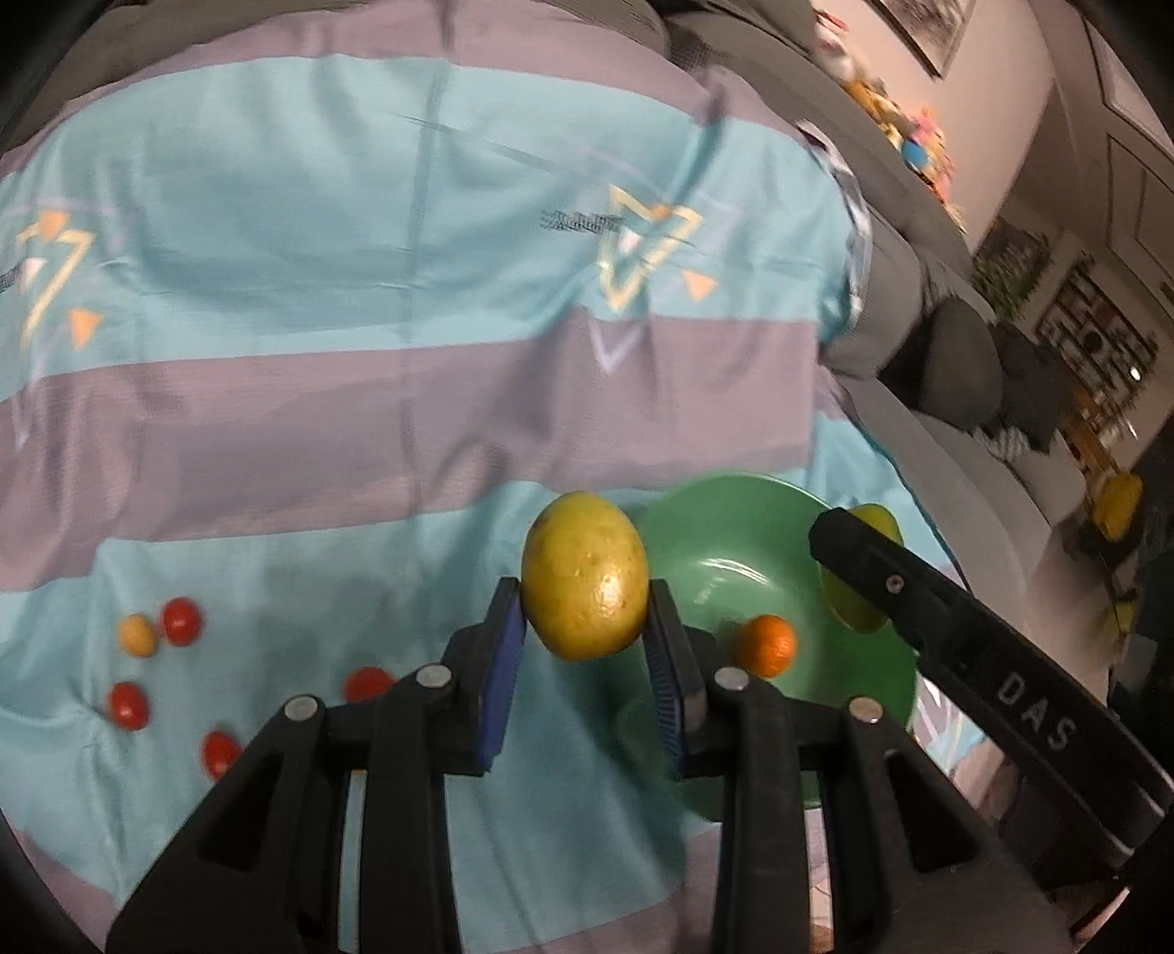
(1) How wide does the yellow lemon measure (inches)?
Solution: 1.2 in
(2) between the green bowl and the yellow lemon which is further from camera
Solution: The green bowl
